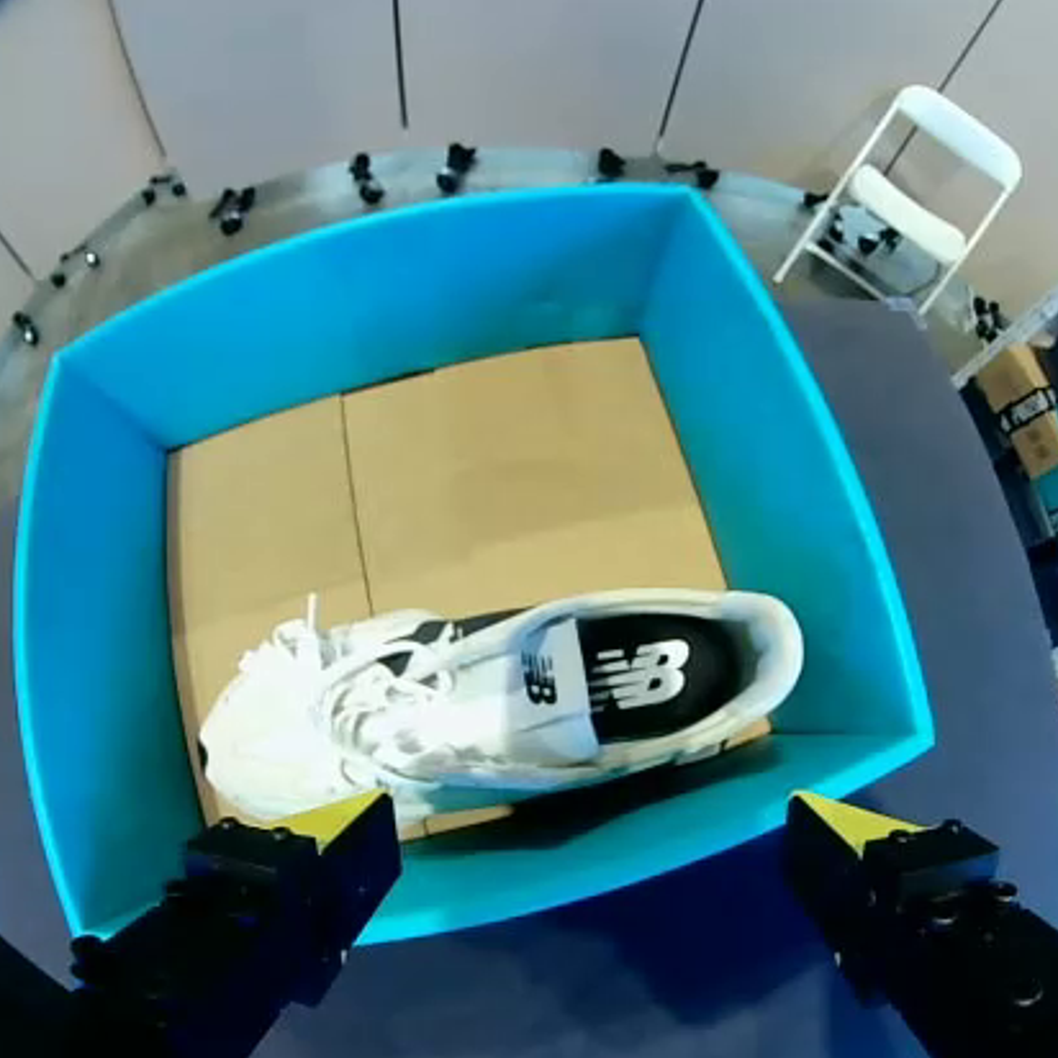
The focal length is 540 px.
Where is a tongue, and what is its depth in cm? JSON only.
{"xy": [520, 702], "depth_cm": 19.1}
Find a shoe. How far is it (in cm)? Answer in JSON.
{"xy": [365, 717], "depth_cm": 20.1}
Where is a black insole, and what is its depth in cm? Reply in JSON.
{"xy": [663, 671], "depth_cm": 26.3}
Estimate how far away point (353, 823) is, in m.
0.086
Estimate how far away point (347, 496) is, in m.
0.304
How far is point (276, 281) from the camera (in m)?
0.205
